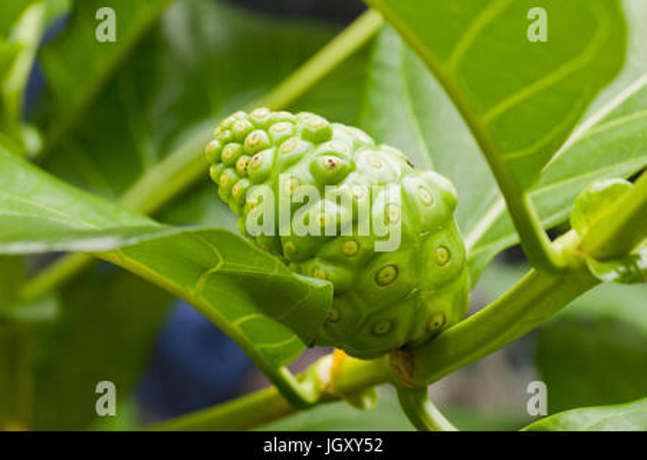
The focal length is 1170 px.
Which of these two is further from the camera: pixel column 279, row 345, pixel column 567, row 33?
My answer is pixel column 279, row 345.
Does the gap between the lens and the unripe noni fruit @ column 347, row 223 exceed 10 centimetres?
Yes.
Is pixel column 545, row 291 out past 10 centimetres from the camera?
Yes.
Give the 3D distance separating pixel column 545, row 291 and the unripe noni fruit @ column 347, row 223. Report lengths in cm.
About 4.5 centimetres.
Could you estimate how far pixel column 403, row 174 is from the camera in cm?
25.2 centimetres from the camera.
